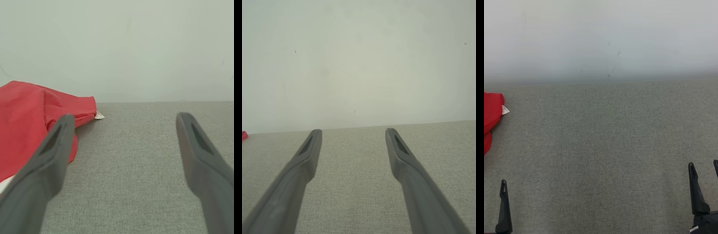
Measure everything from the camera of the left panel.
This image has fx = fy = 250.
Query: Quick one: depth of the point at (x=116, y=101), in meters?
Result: About 0.672 meters.
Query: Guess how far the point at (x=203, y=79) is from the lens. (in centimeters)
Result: About 64.2 centimeters.
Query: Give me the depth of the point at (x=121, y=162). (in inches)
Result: About 12.5 inches.
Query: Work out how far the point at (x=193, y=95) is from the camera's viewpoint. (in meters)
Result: About 0.662 meters.
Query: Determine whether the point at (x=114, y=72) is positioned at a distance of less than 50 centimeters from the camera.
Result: No.
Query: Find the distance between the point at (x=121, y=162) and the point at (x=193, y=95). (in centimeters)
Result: About 41.2 centimeters.
